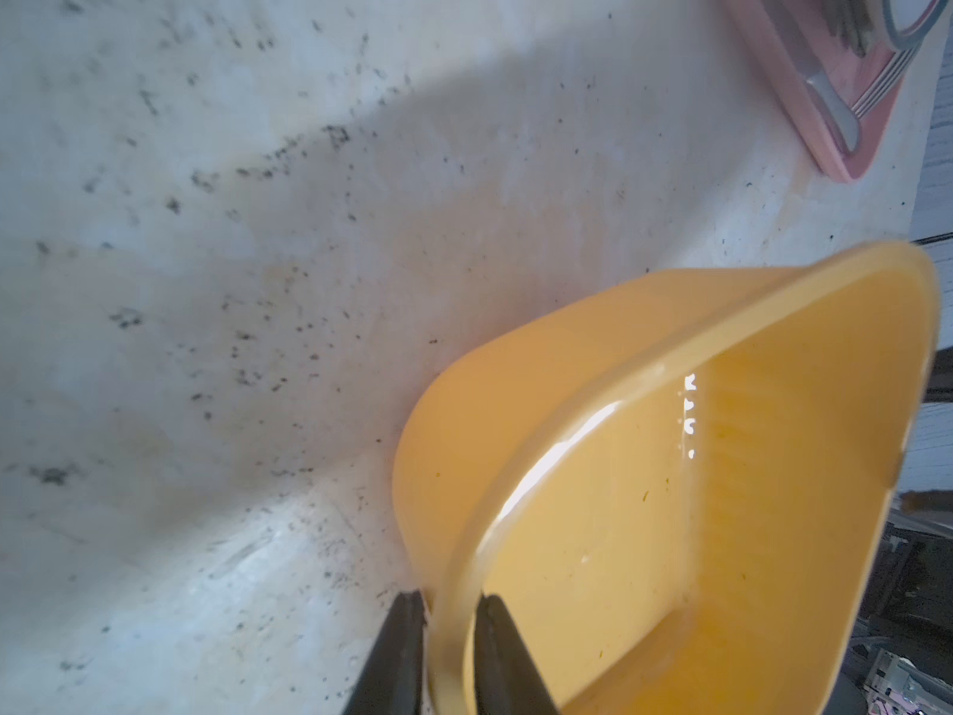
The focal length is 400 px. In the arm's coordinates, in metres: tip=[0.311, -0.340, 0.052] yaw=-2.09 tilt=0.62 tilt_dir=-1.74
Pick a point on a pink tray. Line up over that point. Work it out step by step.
Pink tray: at (852, 72)
Going straight down, the gripper lands at: (371, 523)
Error right in the image ≈ 0.283 m
Error up in the image ≈ 0.165 m
Image right, in the arm's axes = (cos(yaw), sin(yaw)) = (cos(-2.09), sin(-2.09)) = (-0.496, -0.868)
Image up, in the arm's axes = (-sin(yaw), cos(yaw)) = (0.868, -0.496)
Move = error right · image right + error up · image up = 0.283 · (-0.496, -0.868) + 0.165 · (0.868, -0.496) = (0.003, -0.327) m
Target = tip + move = (0.311, -0.340) + (0.003, -0.327) = (0.314, -0.667) m
Distance to move = √(0.003² + (-0.327)²) = 0.327 m
Lined up before moving (within 0.02 m)? 0.327 ≥ 0.02, so no
